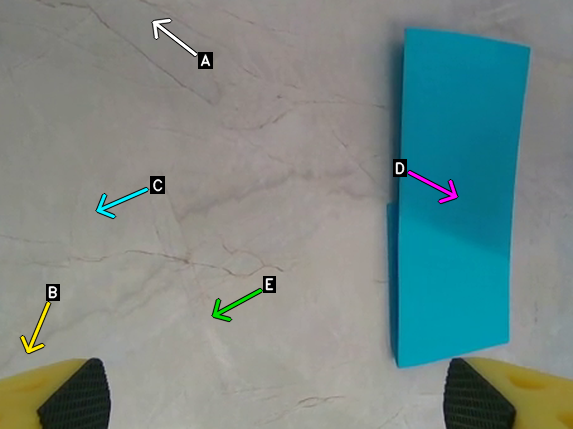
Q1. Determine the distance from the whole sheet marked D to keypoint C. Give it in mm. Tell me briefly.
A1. Best guess: 227 mm.

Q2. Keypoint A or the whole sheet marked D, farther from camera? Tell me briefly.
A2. Probably the whole sheet marked D.

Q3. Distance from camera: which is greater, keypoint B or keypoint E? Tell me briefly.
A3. Keypoint E, by depth.

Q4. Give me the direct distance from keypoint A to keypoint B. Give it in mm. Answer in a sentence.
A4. I'd say 130 mm.

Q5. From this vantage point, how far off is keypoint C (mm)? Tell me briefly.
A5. Close to 179 mm.

